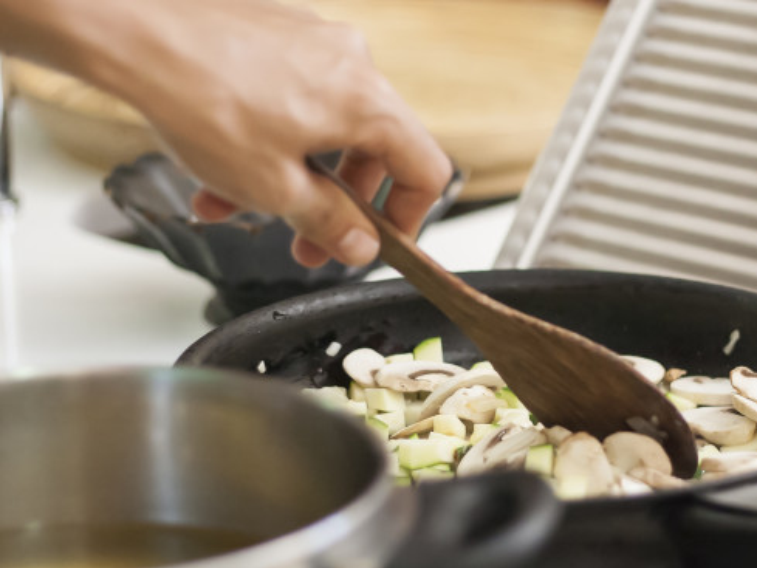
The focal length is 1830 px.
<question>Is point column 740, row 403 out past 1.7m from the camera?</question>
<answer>Nope</answer>
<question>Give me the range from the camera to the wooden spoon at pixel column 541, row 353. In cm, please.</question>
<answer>Approx. 69.5cm</answer>
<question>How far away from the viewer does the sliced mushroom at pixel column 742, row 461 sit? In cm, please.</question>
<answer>Approx. 68.6cm</answer>
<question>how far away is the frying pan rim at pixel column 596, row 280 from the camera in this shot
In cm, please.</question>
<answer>Approx. 77.8cm</answer>
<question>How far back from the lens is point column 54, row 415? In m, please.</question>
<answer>Approx. 0.546m</answer>
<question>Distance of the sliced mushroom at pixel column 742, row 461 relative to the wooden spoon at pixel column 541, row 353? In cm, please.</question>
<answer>Approx. 8.6cm</answer>
